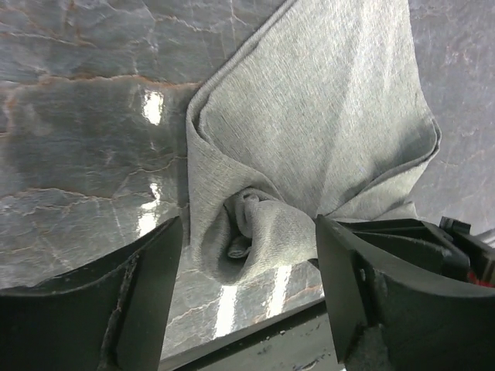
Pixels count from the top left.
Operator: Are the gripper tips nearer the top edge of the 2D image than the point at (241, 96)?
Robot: No.
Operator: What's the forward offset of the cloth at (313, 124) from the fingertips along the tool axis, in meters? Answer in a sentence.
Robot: Moving straight along its axis, the tool tip reaches the level of the cloth at (313, 124) after 0.089 m.
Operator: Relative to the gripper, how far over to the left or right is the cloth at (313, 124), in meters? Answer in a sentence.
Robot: The TCP must translate sideways to align with the cloth at (313, 124), by 0.045 m right.
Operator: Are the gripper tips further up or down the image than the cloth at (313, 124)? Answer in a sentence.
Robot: In the image, the gripper tips appear further down.
